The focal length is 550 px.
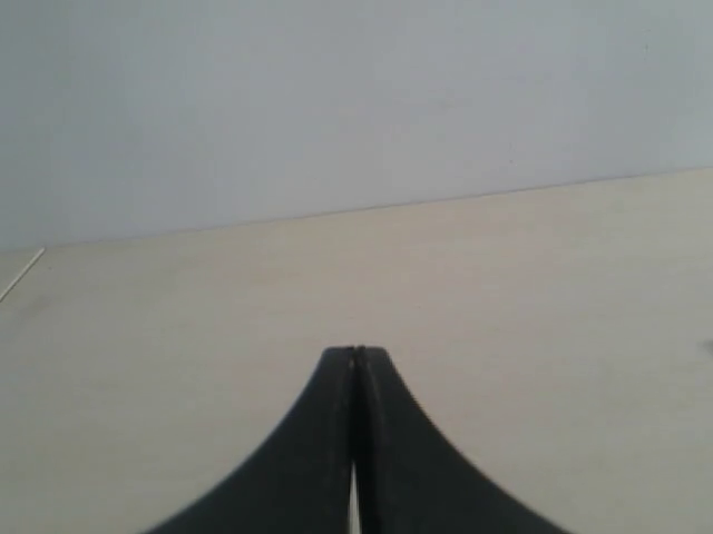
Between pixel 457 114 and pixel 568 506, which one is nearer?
pixel 568 506

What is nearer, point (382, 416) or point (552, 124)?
point (382, 416)

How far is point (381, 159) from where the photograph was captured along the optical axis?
665 millimetres

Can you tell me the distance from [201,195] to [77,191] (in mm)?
146

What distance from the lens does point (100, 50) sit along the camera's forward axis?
58.0 cm

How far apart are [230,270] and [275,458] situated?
551mm

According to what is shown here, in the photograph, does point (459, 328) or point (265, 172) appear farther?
point (265, 172)

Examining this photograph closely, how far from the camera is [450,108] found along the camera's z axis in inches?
25.03

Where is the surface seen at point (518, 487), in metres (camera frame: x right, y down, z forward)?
(0.098, 0.147, 0.332)

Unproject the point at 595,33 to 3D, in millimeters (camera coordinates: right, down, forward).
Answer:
(261, -226, 601)

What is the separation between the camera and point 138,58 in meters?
0.586

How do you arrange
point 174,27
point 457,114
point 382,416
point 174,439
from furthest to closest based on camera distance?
point 457,114 > point 174,27 > point 174,439 > point 382,416

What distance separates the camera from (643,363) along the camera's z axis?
408mm

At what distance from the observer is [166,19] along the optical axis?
0.566 metres

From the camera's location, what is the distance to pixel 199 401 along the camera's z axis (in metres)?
0.434

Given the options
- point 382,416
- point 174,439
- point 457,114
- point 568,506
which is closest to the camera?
point 382,416

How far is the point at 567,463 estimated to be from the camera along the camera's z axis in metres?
0.342

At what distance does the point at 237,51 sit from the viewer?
23.09 inches

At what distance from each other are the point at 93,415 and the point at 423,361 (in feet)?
0.869

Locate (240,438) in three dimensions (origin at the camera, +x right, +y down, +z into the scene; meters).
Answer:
(-0.082, 0.141, 0.395)

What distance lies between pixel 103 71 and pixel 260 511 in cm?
62.7

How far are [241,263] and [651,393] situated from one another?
419 millimetres

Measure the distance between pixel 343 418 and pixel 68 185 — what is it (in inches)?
26.69
